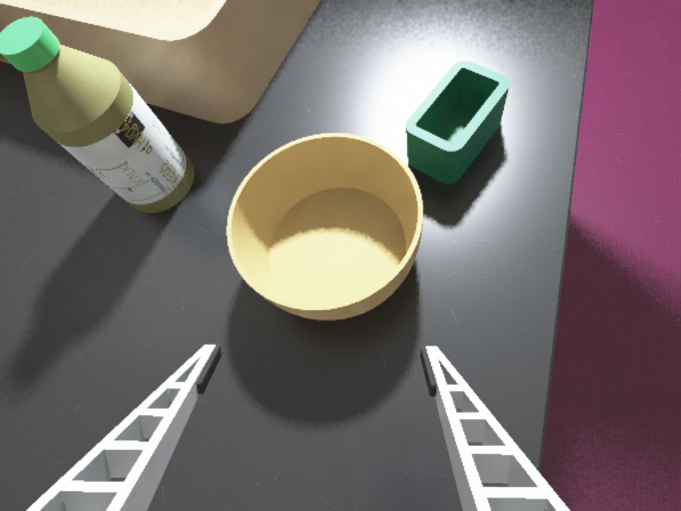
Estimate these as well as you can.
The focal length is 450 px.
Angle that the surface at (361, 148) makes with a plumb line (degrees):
3
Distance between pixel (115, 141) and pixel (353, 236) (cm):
18.0
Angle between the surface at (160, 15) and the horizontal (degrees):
0
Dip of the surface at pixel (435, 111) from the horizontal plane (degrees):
89
